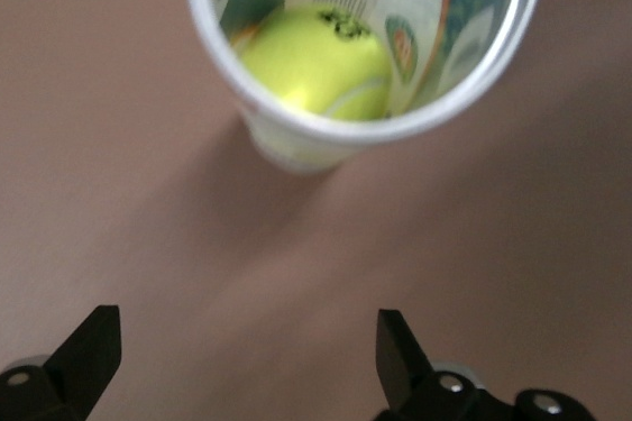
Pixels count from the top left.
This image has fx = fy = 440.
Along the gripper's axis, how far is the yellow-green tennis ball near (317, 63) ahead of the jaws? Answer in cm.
2.1
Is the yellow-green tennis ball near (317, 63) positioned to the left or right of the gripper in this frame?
right
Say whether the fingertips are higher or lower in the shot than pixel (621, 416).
higher
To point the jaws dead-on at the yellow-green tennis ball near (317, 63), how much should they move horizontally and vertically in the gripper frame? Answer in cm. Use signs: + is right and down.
2.7, -10.3
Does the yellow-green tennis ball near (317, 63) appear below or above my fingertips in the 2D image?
above
